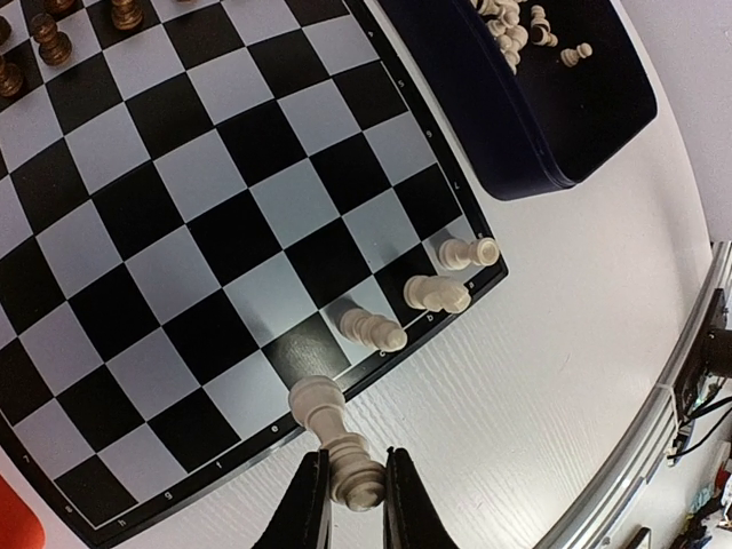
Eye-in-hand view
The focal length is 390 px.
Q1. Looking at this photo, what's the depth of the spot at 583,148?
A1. 257 millimetres.

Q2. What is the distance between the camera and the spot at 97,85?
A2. 137 millimetres.

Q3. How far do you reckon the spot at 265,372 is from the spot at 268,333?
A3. 18 millimetres.

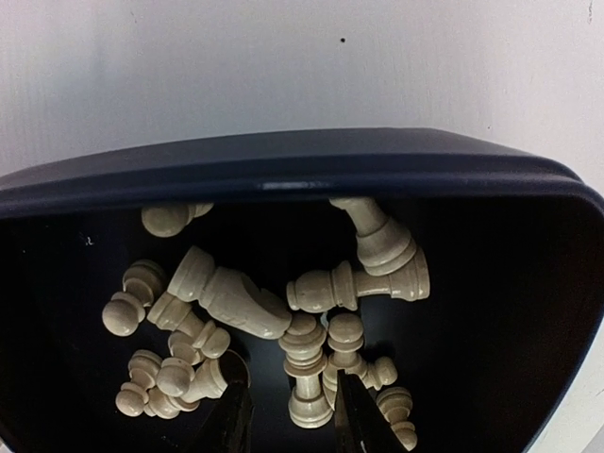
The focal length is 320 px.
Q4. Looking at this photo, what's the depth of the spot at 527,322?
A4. 65 millimetres.

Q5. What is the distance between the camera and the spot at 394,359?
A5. 115 millimetres.

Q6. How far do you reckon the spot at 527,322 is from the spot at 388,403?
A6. 74 millimetres.

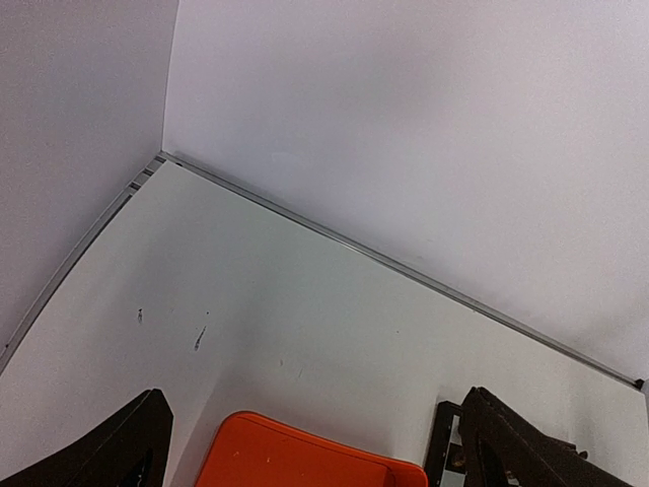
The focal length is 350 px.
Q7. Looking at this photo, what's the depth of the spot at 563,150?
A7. 291 millimetres.

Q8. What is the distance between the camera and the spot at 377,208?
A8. 420 millimetres.

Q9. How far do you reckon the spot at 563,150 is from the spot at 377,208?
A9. 231 millimetres.

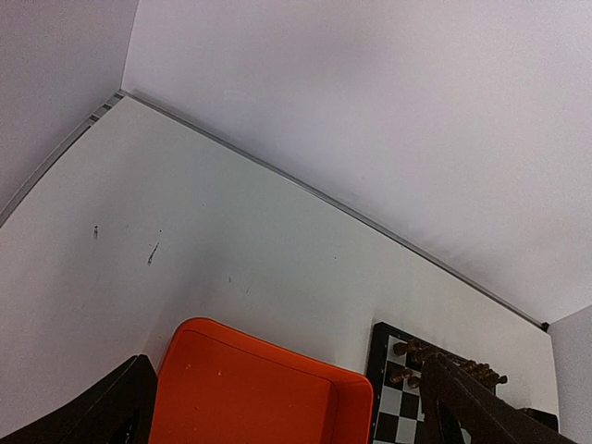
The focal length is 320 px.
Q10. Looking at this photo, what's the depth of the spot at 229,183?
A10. 385 millimetres.

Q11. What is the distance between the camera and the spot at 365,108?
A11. 364 millimetres.

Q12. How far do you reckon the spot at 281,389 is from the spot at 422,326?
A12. 242 millimetres.

